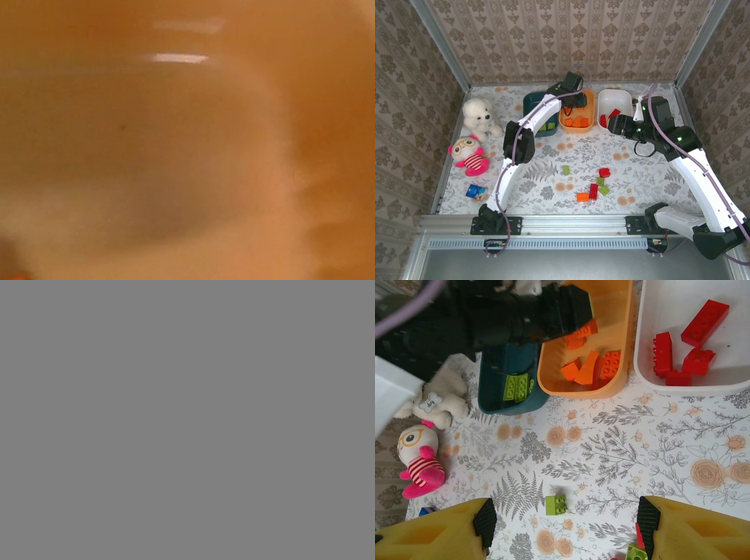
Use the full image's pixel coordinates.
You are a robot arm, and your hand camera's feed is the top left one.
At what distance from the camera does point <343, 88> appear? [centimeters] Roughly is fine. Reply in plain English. From where the picture was taken, point <343, 88> is about 16cm away.
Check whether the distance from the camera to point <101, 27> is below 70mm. No.
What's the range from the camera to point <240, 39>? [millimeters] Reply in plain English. Along the camera's viewing axis, point <240, 39> is 175mm out.
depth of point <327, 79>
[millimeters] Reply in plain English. The distance from the camera to point <327, 79> is 161mm.
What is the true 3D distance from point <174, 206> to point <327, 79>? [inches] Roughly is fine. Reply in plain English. The distance from point <174, 206> to point <327, 79> is 3in.
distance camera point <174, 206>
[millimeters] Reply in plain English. The distance between the lens and point <174, 206> is 178mm.
